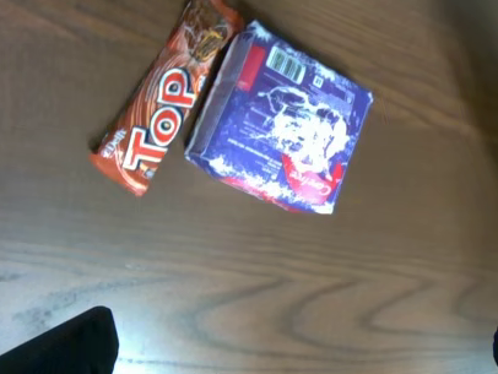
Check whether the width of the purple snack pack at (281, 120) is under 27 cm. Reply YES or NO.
YES.
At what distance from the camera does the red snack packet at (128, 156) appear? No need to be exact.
Approx. 30 cm.
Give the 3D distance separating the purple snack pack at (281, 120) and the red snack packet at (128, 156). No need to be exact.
Approx. 12 cm.
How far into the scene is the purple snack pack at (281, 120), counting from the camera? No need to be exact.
Approx. 32 cm.
